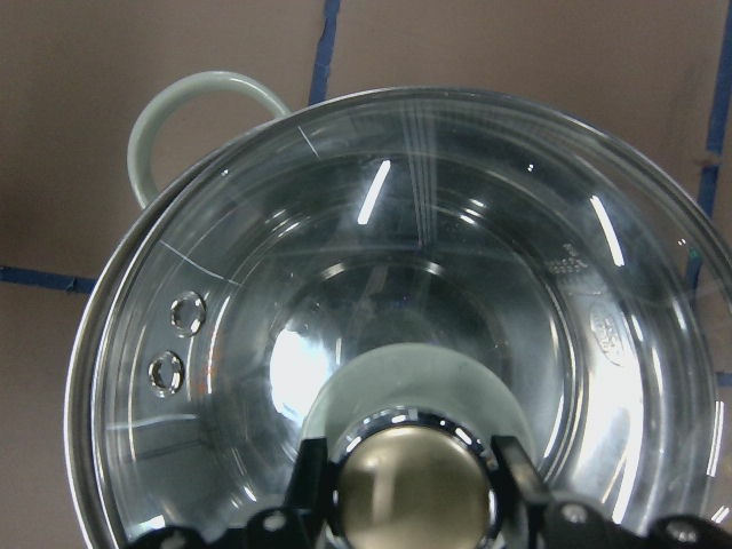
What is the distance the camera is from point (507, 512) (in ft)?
0.445

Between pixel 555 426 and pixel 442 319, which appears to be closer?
pixel 555 426

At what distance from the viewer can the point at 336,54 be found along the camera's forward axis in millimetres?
325

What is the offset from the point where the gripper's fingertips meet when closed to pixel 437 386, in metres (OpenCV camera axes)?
(0.009, -0.025, 0.002)

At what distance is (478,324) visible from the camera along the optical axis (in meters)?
0.277

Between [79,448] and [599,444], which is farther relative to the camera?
[599,444]

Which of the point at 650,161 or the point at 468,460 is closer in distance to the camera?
the point at 468,460

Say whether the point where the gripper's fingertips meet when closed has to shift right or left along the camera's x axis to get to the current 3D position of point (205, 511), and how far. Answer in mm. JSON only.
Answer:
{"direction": "left", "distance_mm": 80}

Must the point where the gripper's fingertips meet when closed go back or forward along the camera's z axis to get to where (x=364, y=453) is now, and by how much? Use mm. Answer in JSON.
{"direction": "back", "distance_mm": 23}

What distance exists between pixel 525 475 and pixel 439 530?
2.5 cm

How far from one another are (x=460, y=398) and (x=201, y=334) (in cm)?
12.4

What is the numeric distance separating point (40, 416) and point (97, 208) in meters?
0.138

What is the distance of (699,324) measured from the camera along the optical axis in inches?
7.85

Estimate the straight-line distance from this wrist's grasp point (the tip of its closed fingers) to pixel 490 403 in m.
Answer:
0.032

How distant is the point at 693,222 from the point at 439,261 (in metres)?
0.115

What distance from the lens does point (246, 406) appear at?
0.805ft

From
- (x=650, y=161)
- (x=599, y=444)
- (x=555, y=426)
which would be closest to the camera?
(x=650, y=161)

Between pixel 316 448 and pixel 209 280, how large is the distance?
0.107 m

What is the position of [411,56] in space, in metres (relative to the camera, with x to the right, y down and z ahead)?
(0.023, -0.131, 0.323)

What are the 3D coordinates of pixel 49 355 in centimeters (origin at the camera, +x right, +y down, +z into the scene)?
(-20.5, 5.3, 33.4)

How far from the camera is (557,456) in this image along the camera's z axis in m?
0.242

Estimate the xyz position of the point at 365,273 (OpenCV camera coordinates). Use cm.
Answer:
(-0.4, 0.1, 27.2)

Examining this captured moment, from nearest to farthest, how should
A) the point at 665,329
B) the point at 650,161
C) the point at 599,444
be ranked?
the point at 650,161 → the point at 665,329 → the point at 599,444

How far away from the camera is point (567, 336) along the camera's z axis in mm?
246

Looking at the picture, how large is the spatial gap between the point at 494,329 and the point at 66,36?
31.9 centimetres

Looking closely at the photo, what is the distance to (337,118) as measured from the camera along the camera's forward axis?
0.657 feet

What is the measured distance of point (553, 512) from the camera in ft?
0.366
